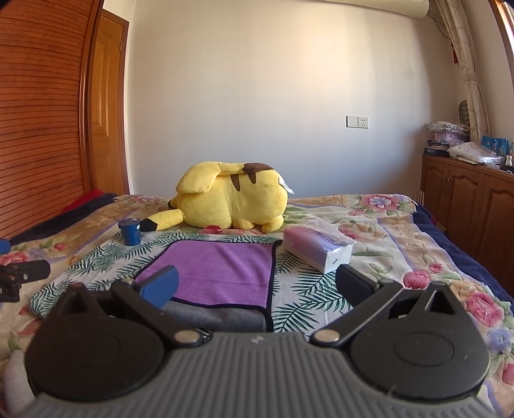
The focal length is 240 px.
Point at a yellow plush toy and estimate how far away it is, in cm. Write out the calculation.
Position in the image: (224, 195)
Edges: (216, 225), (217, 162)
Apparent size = √((217 - 216)² + (225 - 162)²) = 63 px
Real size ≈ 20.8 cm
Distance = focal length · real size / apparent size = 240 · 20.8 / 63 = 79.2 cm
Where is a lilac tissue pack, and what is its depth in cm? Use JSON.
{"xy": [320, 246], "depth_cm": 47.0}
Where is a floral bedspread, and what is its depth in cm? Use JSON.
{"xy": [391, 247], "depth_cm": 59.2}
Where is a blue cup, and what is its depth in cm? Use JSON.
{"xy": [129, 227], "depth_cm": 57.3}
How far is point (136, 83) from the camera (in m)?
1.63
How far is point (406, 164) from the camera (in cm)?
153.5
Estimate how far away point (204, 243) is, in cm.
61.1
